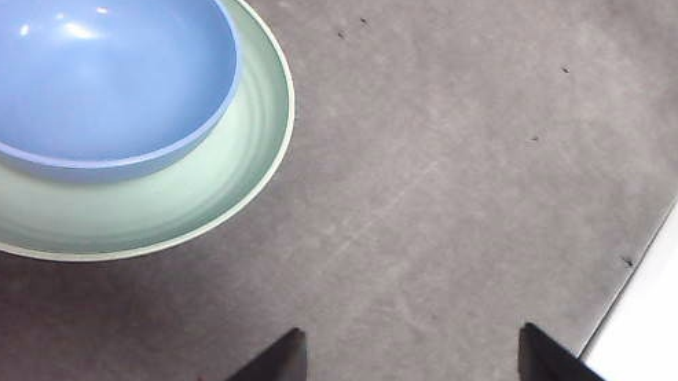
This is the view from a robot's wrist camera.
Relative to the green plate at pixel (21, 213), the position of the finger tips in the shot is lower.
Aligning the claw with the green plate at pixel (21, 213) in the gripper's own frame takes 0.171 meters left and 0.032 meters down.
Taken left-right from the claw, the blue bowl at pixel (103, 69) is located 0.159 meters left.
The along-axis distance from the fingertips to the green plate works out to 0.146 meters.
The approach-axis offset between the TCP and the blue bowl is 0.216 meters.
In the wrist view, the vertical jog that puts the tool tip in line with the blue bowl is 0.019 meters up.
